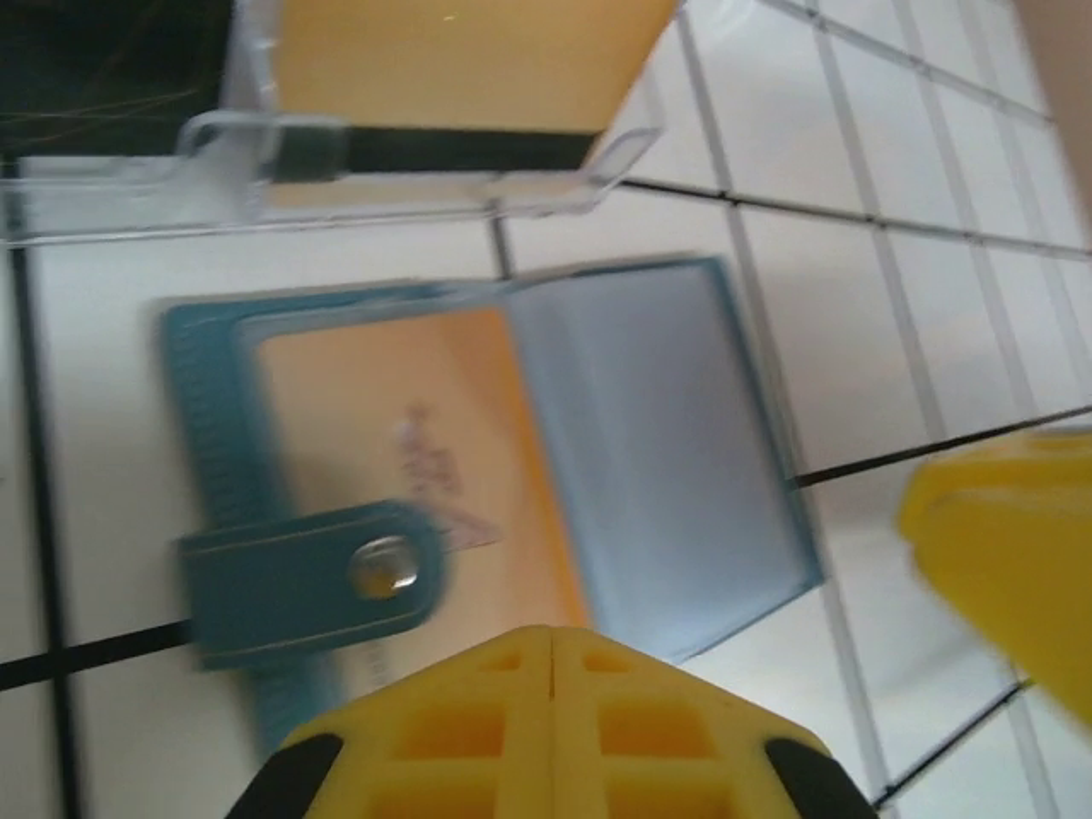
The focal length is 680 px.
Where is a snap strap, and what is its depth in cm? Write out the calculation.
Pixel: (309, 582)
Edge pixels: (188, 606), (448, 557)
Span in the image = √((448 − 188)² + (606 − 557)²) = 265 px
Real span ≈ 4.1 cm
Distance from the camera = focal length × real span ÷ span in the image = 680 × 4.1 ÷ 265 = 10.5 cm
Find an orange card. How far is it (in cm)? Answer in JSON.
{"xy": [394, 429], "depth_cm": 13.5}
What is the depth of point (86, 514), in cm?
11.1
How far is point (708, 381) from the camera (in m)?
0.187
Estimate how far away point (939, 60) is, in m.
0.381
